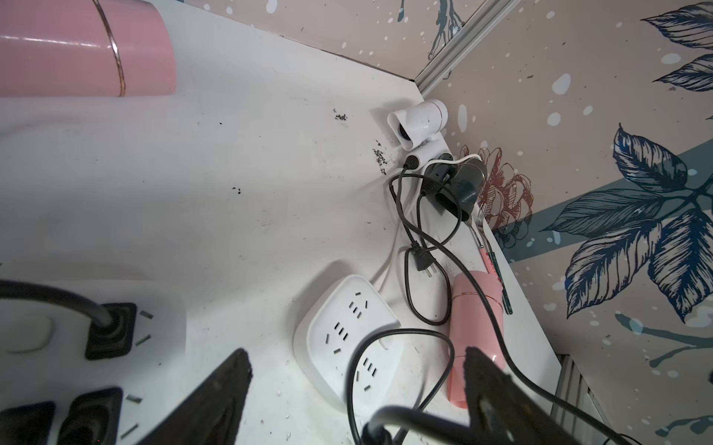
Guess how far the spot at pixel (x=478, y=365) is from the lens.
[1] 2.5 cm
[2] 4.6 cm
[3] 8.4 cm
3

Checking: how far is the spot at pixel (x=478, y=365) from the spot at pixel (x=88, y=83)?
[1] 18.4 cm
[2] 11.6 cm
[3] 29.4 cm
3

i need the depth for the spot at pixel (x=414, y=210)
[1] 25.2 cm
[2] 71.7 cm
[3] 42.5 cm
3

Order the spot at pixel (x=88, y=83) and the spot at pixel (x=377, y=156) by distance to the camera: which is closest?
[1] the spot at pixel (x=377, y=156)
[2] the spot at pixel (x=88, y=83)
2

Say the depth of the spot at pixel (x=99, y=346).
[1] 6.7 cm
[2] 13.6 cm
2

